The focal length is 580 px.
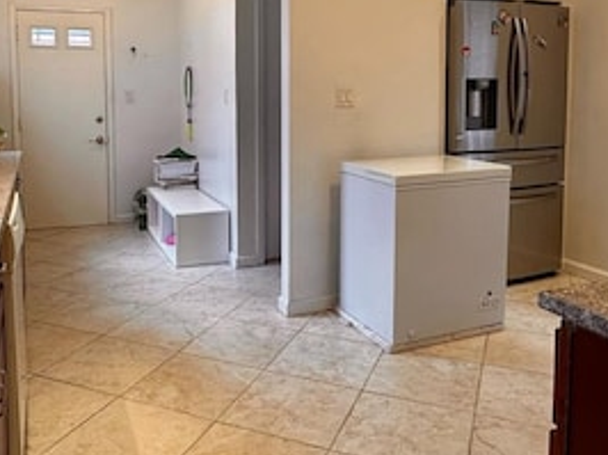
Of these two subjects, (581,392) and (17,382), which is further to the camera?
(17,382)

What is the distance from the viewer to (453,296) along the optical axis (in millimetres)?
3049

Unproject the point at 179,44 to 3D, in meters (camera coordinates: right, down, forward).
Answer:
(-1.22, -1.80, 5.33)

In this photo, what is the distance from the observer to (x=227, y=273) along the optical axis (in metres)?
4.13

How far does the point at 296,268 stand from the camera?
11.0ft

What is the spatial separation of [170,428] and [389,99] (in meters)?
2.09

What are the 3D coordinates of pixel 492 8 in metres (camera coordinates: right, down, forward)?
(1.15, -1.37, 3.45)

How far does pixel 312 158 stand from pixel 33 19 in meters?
3.27

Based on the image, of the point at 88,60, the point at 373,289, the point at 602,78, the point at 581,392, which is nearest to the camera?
the point at 581,392

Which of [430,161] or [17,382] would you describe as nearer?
[17,382]

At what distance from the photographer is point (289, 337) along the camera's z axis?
3132mm

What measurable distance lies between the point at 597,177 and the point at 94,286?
3.34 m

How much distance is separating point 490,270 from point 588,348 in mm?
2193

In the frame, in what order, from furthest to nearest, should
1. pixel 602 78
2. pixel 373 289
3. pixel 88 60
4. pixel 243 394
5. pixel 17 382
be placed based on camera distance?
pixel 88 60
pixel 602 78
pixel 373 289
pixel 243 394
pixel 17 382

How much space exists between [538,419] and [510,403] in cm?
13

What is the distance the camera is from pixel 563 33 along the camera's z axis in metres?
3.73

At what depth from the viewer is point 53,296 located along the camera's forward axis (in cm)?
363

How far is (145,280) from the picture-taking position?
3.96 meters

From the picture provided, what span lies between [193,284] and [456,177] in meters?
1.91

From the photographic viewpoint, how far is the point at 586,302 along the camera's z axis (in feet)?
3.23

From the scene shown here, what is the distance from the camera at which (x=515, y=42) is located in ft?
11.6

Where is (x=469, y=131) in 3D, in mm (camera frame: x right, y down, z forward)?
(1009, -620, 3561)

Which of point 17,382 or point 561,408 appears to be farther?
point 17,382
